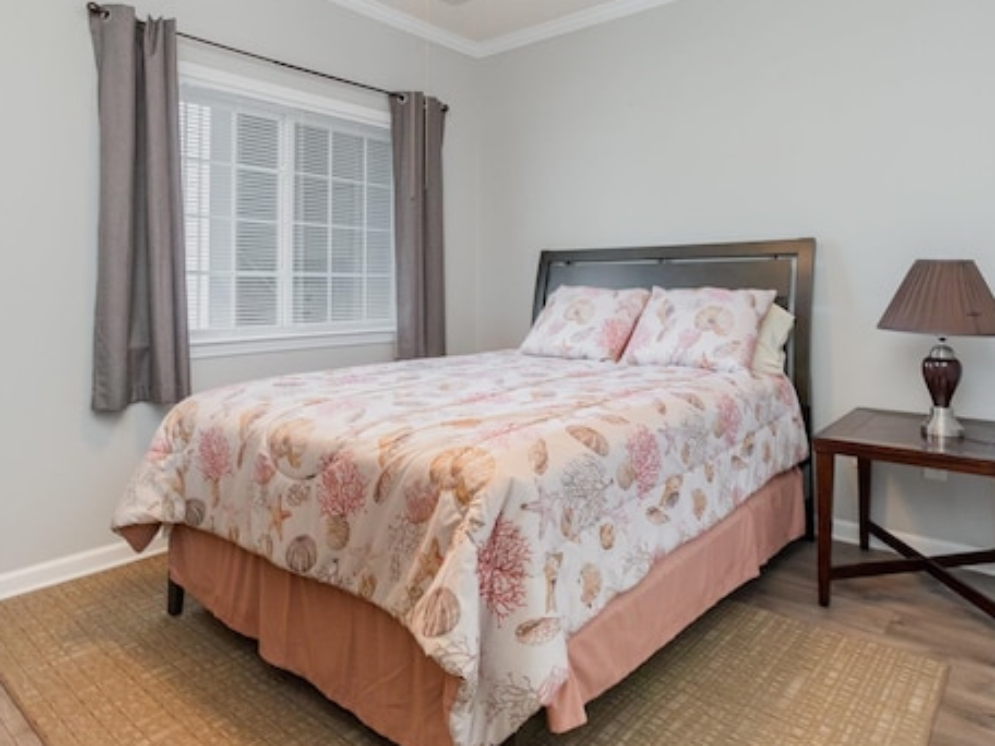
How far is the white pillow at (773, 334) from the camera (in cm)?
302.1
